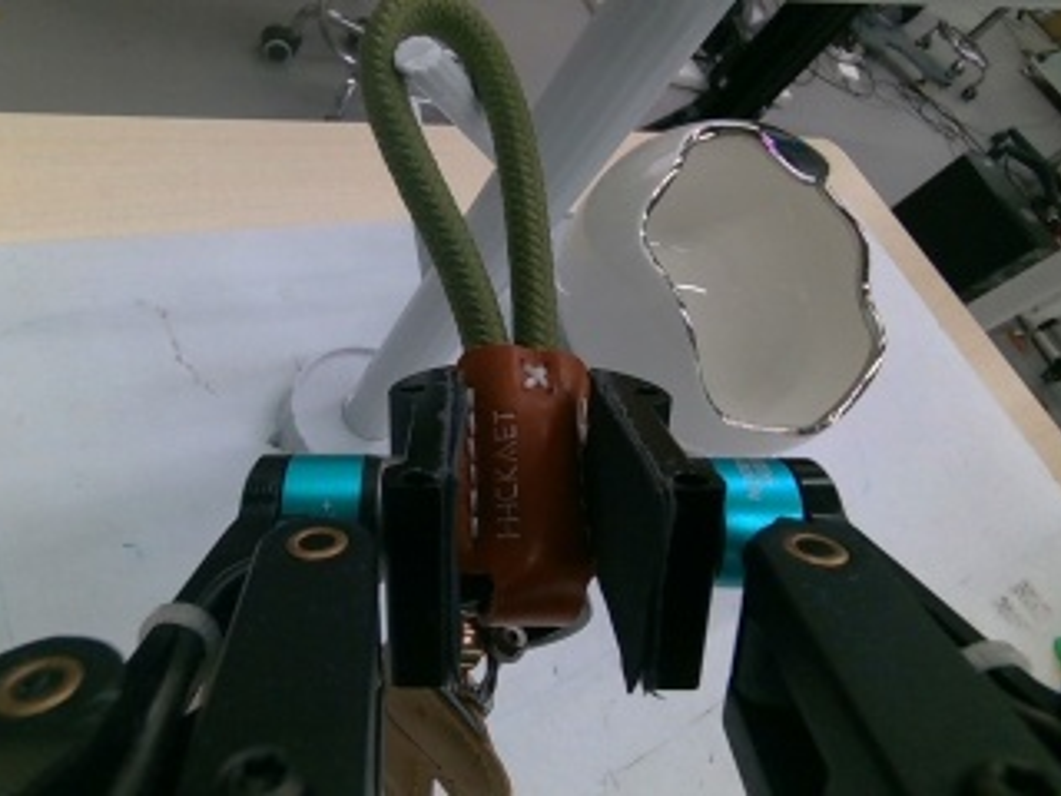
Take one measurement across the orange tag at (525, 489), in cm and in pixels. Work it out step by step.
Real size ~ 3.6 cm
Opposite edges: (525, 349), (525, 625)
Size in pixels = 625 - 349 = 276 px
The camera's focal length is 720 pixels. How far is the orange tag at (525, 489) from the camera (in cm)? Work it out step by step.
Distance from the camera = focal length * real size / size in pixels = 720 * 3.6 / 276 = 9.4 cm
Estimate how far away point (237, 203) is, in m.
0.321
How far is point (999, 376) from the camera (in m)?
0.565
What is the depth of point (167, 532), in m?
0.222
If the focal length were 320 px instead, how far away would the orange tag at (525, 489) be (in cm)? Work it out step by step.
Distance from the camera = focal length * real size / size in pixels = 320 * 3.6 / 276 = 4.2 cm
